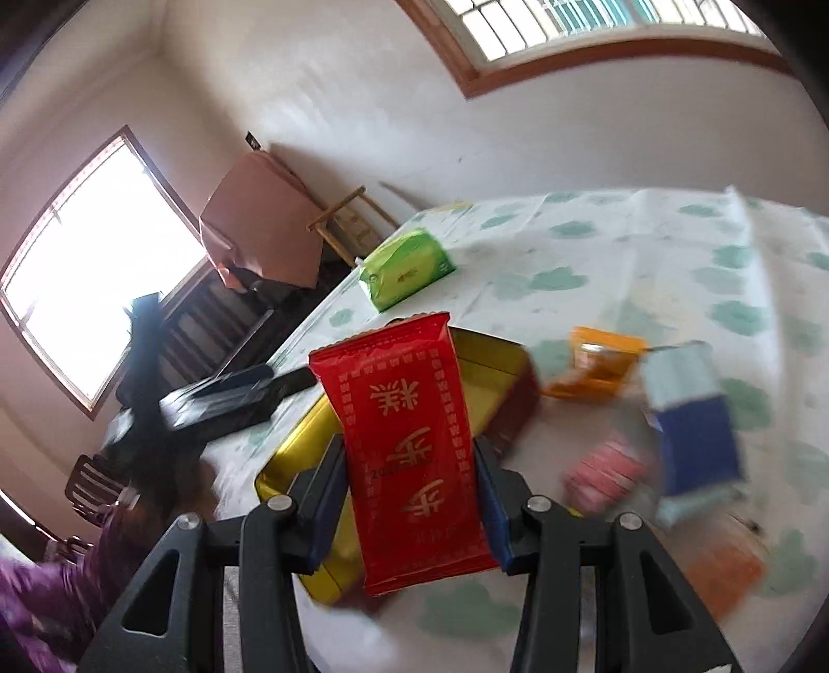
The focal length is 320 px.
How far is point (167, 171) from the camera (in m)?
1.840
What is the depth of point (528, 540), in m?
0.066
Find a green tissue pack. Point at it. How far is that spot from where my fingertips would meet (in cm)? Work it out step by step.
Where the fingertips would meet: pixel (410, 446), depth ≈ 12.9 cm
Green tissue pack: pixel (413, 260), depth ≈ 43.9 cm
Ahead = object depth − fingertip depth = 43.9 − 12.9 = 31.0 cm
Right of the fingertips ≈ 0.7 cm
Down from the fingertips ≈ -17.6 cm
Distance = √(ahead² + right² + down²) = √(31.0² + 0.7² + (-17.6)²) = 35.7 cm
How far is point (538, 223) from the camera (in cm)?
42.5
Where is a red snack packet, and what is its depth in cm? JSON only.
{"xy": [389, 382], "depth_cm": 11.5}
